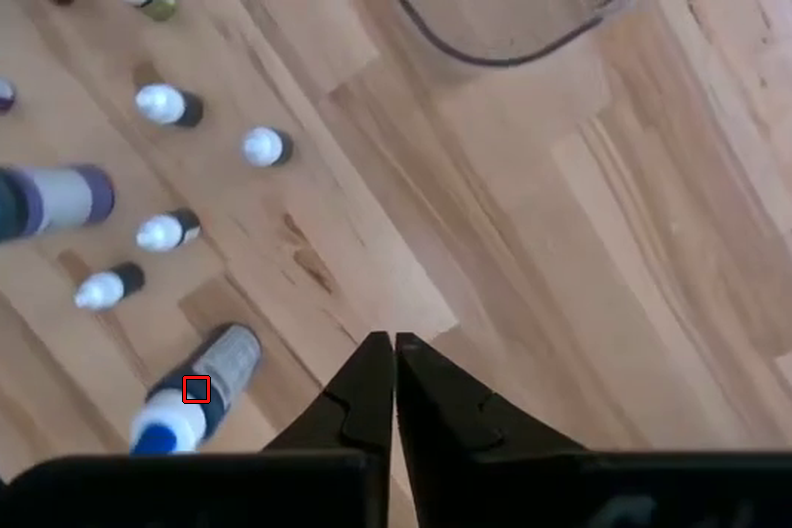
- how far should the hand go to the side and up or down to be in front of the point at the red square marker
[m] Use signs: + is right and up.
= [-0.080, -0.071]
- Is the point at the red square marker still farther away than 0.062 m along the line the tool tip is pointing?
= yes
